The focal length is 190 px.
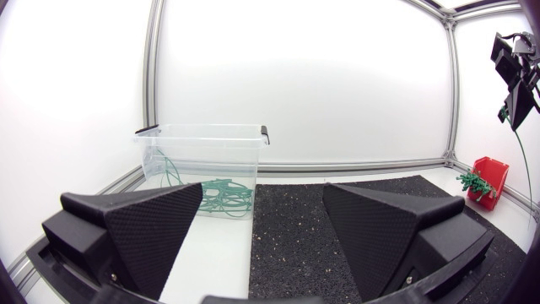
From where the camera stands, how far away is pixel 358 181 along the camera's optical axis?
56.1 cm

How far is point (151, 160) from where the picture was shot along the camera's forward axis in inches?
13.35

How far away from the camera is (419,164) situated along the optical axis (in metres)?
0.61

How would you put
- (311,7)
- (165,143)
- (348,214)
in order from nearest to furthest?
(348,214) → (165,143) → (311,7)

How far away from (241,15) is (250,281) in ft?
2.27

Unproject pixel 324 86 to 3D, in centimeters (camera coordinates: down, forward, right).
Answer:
(-17.0, 59.6, 20.7)

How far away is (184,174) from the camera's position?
1.136ft

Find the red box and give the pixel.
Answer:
(489, 176)

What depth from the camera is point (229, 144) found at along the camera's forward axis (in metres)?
0.32

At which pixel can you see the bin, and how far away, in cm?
[203, 143], 31.6 cm

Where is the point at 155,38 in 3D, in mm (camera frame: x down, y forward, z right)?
(-338, 516, -363)

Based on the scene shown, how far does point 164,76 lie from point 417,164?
1.05m

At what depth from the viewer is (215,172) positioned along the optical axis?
0.34m

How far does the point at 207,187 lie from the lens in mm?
354

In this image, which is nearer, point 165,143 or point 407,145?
point 165,143

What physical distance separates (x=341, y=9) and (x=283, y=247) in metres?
0.73

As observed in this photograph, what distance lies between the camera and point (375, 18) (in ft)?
1.76

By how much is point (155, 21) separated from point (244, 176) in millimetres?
602

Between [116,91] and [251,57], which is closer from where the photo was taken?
[116,91]
